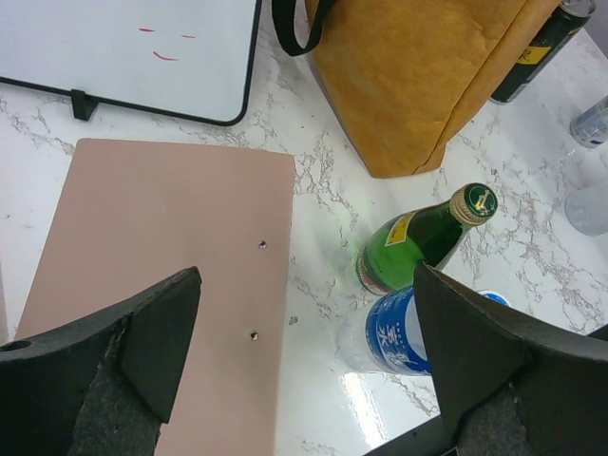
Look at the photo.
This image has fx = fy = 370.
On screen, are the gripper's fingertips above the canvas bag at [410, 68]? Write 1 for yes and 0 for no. 0
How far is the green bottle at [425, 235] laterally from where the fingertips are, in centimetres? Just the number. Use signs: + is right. +9.1
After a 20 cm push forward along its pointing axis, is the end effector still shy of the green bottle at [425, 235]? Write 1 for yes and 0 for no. 0
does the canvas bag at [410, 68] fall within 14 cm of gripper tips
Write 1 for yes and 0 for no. 0
